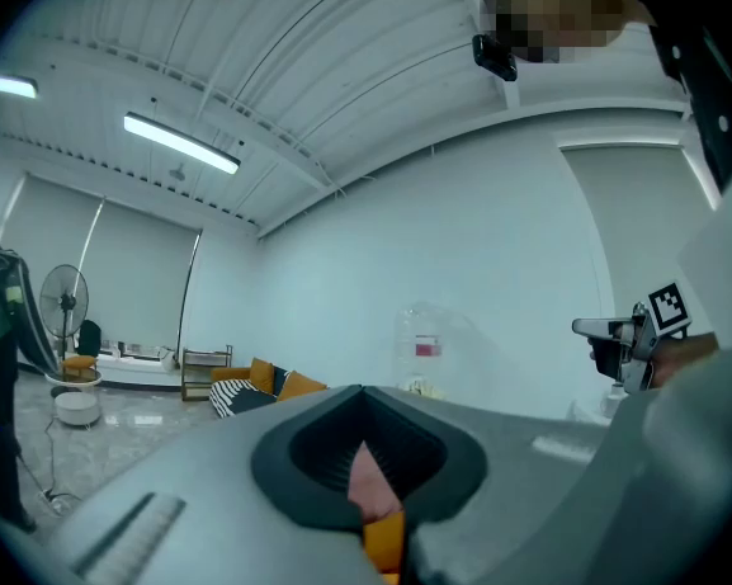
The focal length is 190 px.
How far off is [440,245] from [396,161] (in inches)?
41.02

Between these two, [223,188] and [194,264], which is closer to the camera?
[223,188]

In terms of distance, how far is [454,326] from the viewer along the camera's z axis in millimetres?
1083

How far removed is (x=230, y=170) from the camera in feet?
4.33

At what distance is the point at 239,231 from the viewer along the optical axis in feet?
9.11

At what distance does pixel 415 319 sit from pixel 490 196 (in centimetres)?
97.9

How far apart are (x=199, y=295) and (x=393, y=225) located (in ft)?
9.31

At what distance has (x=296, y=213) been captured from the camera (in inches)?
91.50

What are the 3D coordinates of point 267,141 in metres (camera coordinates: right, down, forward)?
(-0.862, -1.338, 1.299)

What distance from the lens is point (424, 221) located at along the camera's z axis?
52.62 inches

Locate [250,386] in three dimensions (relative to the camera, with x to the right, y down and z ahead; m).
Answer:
(-1.341, 1.104, 1.886)

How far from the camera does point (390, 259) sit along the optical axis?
4.768ft

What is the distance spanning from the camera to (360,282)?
158.0 centimetres

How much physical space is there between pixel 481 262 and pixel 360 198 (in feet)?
4.27

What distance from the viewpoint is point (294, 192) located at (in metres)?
2.19

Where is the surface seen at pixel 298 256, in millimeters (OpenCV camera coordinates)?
(-826, -439, 2242)

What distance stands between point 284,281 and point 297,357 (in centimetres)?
99.5

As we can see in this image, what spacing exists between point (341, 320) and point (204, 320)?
2248 mm

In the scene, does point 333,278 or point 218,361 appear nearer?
point 333,278

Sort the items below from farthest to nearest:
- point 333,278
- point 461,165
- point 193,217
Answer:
point 193,217, point 333,278, point 461,165

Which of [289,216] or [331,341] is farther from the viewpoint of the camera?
[289,216]

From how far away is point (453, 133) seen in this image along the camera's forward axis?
45.27 inches

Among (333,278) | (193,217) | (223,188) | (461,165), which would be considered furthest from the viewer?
(193,217)
